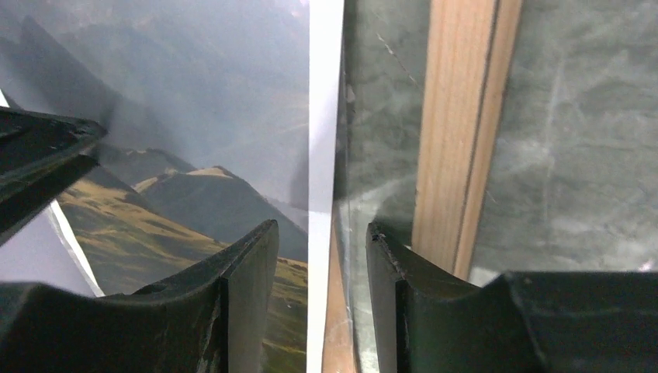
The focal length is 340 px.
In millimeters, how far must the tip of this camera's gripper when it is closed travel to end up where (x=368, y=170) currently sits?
33

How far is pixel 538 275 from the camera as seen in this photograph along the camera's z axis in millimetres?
34

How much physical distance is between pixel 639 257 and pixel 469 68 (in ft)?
0.26

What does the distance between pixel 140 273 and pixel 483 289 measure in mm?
346

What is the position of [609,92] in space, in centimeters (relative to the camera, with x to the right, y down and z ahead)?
(7.3, -2.5, 8.9)

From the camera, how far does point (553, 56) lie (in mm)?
91

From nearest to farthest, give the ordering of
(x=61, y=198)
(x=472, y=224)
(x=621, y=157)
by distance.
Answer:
(x=621, y=157) → (x=472, y=224) → (x=61, y=198)

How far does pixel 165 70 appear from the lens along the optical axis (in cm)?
16.0

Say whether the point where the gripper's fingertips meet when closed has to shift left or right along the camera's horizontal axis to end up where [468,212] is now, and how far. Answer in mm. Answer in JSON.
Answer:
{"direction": "right", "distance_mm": 54}

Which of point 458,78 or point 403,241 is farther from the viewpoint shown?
point 403,241

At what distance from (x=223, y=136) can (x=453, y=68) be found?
0.365ft

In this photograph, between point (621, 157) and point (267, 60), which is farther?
point (267, 60)

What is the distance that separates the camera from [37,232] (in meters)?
0.40

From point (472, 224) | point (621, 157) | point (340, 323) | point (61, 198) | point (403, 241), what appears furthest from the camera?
point (61, 198)

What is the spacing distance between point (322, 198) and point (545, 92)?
95 millimetres

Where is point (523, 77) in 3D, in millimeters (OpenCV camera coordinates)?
(54, -31, 96)

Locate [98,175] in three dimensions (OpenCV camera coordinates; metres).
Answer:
(-0.179, -0.007, 0.252)

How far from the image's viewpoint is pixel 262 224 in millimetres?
136

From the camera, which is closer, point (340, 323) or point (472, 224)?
point (472, 224)

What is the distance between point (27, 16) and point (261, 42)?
16.8 centimetres

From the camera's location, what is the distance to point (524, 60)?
0.09 m

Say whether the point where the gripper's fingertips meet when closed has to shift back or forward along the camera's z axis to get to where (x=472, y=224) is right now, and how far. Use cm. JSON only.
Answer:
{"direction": "back", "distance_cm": 2.4}

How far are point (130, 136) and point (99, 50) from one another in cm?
4.9

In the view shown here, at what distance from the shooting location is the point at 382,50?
0.11 meters

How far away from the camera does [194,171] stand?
190 millimetres

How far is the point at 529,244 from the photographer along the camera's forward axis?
0.394 ft

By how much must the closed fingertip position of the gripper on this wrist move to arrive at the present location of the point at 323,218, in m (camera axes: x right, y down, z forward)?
(0.000, -0.003, 0.012)
